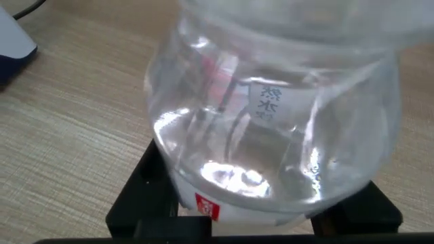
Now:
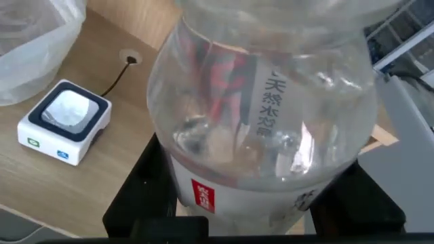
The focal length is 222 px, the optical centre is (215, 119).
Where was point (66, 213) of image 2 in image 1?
out of view
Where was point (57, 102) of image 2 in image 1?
out of view
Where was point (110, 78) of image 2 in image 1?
out of view
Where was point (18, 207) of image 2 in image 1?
out of view
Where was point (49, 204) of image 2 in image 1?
out of view
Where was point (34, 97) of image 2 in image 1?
out of view
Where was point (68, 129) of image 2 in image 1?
out of view
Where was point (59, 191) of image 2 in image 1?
out of view
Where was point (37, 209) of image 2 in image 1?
out of view
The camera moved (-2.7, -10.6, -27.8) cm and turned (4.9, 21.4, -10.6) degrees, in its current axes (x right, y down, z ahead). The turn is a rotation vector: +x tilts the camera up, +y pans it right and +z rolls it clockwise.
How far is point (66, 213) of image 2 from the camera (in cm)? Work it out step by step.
Match in image 1: out of view, so can't triangulate
Depth by eye ~ 33.0 cm
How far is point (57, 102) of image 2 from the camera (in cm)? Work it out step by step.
Match in image 1: out of view, so can't triangulate
Depth by eye ~ 34.5 cm
